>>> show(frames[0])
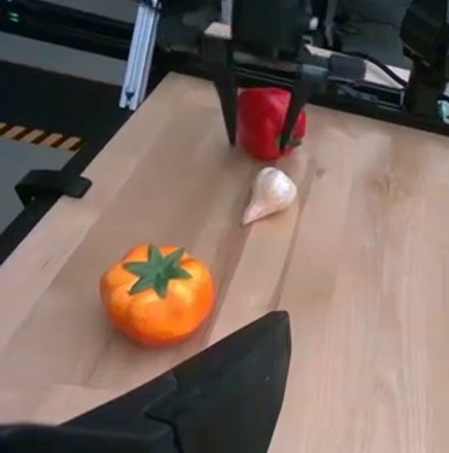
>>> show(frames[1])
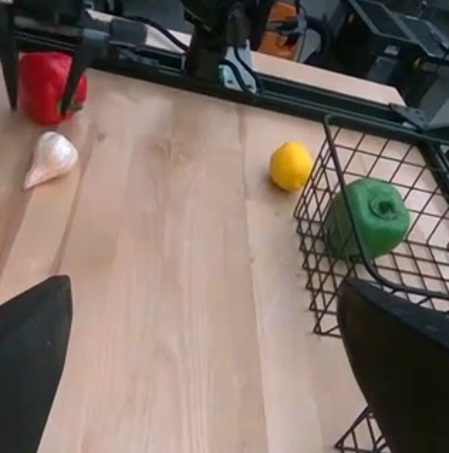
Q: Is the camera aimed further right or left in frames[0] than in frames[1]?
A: left
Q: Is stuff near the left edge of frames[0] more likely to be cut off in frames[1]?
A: yes
